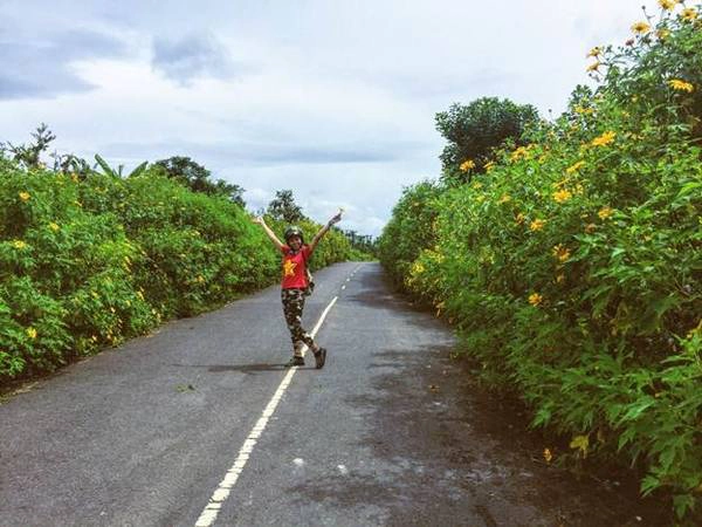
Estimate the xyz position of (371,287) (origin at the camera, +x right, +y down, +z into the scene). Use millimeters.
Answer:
(951, 1115, 29766)

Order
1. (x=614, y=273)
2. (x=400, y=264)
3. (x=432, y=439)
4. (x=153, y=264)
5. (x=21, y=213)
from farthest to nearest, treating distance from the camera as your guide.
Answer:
(x=400, y=264), (x=153, y=264), (x=21, y=213), (x=432, y=439), (x=614, y=273)

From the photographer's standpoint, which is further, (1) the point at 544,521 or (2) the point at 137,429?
(2) the point at 137,429

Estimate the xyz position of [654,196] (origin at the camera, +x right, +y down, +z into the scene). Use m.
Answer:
(2.15, -0.48, 4.54)

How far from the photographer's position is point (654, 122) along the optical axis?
5445 mm

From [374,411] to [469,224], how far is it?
326 cm

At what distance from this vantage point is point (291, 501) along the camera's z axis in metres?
4.80

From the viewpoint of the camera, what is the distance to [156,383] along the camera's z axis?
8633mm

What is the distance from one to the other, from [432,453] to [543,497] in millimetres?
1253

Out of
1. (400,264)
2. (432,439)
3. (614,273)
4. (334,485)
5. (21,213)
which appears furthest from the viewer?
(400,264)

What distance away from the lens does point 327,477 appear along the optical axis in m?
5.34

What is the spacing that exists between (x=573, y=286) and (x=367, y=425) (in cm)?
265

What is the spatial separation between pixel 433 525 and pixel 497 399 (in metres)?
3.85

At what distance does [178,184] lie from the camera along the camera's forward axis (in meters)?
19.9

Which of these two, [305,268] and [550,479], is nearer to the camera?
[550,479]

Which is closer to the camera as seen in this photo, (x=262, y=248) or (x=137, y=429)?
(x=137, y=429)

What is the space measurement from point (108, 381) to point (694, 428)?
7.32 m

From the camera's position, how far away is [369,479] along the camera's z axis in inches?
209

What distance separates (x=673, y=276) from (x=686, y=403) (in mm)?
875

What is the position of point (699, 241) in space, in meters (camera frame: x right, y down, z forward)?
(2.37, -0.15, 4.36)

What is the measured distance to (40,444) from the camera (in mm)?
6039

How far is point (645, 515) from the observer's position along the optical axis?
4633 millimetres

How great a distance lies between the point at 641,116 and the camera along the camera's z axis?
18.3ft
